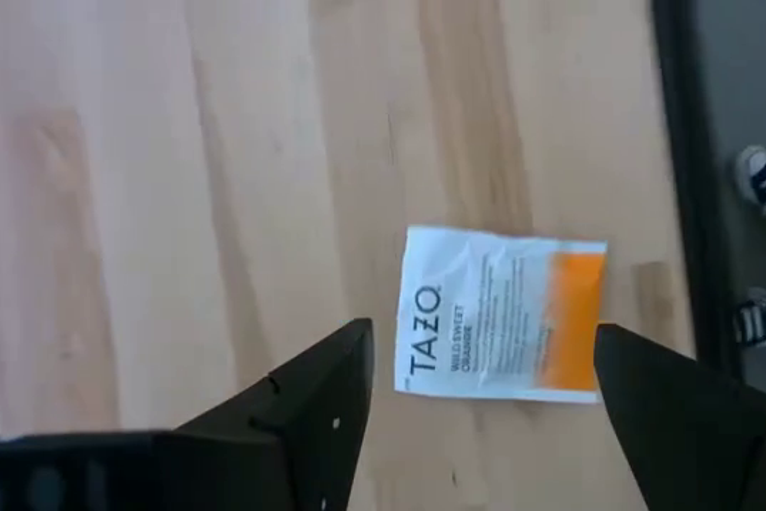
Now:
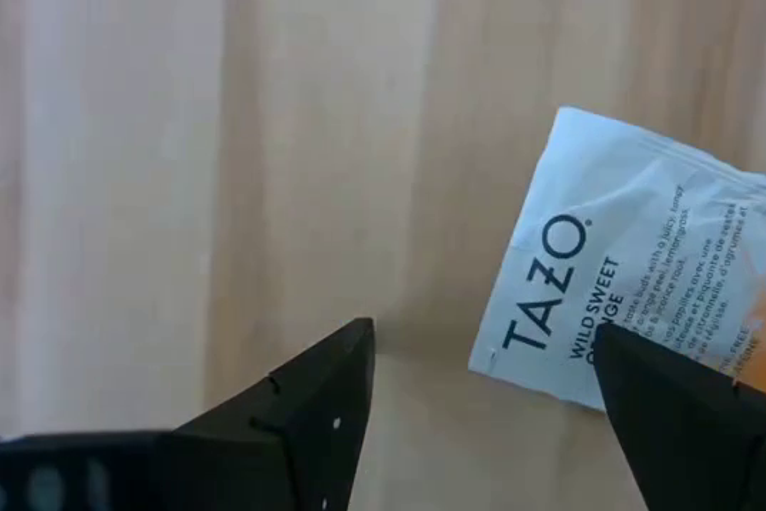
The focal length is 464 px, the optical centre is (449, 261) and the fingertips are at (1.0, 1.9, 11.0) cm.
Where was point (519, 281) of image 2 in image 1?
[409, 331]
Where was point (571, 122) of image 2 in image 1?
[416, 234]
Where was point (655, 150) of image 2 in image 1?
[465, 239]
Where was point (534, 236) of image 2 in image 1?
[411, 303]
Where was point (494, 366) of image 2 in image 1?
[408, 386]
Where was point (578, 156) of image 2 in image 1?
[425, 251]
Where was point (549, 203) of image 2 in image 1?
[415, 282]
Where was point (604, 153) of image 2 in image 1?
[438, 246]
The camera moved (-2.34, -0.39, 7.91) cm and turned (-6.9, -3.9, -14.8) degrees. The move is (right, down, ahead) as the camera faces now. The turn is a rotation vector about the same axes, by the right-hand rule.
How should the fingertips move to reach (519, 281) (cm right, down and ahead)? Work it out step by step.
Same point in image 1: (409, 331)
Lens distortion: small
Without the rotation = (409, 331) rotated by (6.9, 3.9, 14.8) degrees = (431, 267)
Shift in x = 431 − 519 = -88 px
Pixels from centre = 431 − 449 = -18 px
Depth = (focal length × move right − pixels from centre × move ahead) / shift = (464 × (-2.34) − (-18) × 7.91) / (-88) = (-1085.76 − (-142.38)) / (-88) = -943.38 / (-88) = 10.7 cm
Right of the camera = (x − centre x) × depth / focal length = (519 − 449) × 10.7 / 464 = 1.6 cm
Down from the camera = (y − centre y) × depth / focal length = (281 − 261) × 10.7 / 464 = 0.5 cm
Offset = (right, down, depth) − fingertips = (1.6, 0.5, 10.7) − (1.0, 1.9, 11.0) = (0.6, -1.4, -0.3) cm
Between the fingers? maybe
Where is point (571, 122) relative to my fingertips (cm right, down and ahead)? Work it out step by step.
Same point in image 1: (416, 234)
Lens distortion: small
Without the rotation = (416, 234) rotated by (6.9, 3.9, 14.8) degrees = (462, 174)
Shift in x = 462 − 571 = -109 px
Pixels from centre = 462 − 449 = 13 px
Depth = (focal length × move right − pixels from centre × move ahead) / shift = (464 × (-2.34) − 13 × 7.91) / (-109) = (-1085.76 − 102.83) / (-109) = -1188.59 / (-109) = 10.9 cm
Right of the camera = (x − centre x) × depth / focal length = (571 − 449) × 10.9 / 464 = 2.9 cm
Down from the camera = (y − centre y) × depth / focal length = (122 − 261) × 10.9 / 464 = -3.3 cm
Offset = (right, down, depth) − fingertips = (2.9, -3.3, 10.9) − (1.0, 1.9, 11.0) = (1.9, -5.2, -0.1) cm
Between the fingers? no
